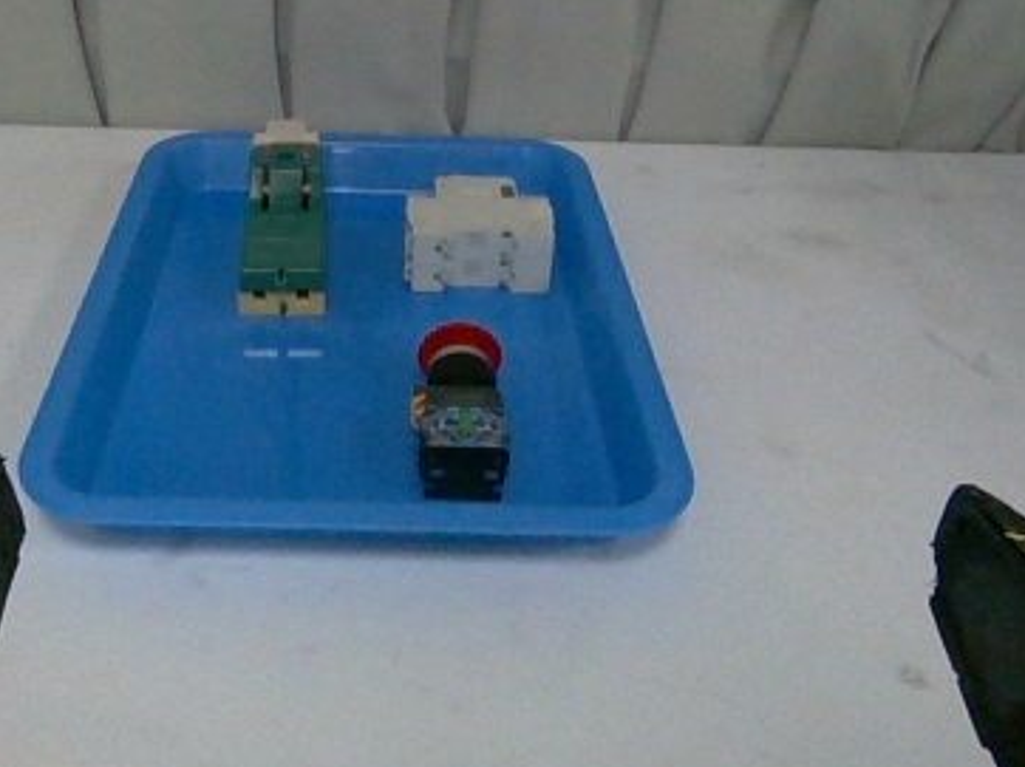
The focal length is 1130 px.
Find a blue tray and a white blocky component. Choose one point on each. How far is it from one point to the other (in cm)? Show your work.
Blue tray: pixel (196, 417), depth ≈ 50.9 cm
White blocky component: pixel (479, 233), depth ≈ 58.1 cm
Gap in the image plane ≈ 15.8 cm
Depth gap = 58.1 − 50.9 = 7.2 cm
Total distance = √(gap in the image plane² + depth gap²) = √(15.8² + 7.2²) = 17.4 cm
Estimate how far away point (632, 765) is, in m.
0.36
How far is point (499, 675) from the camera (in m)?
0.39
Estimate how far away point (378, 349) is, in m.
0.55
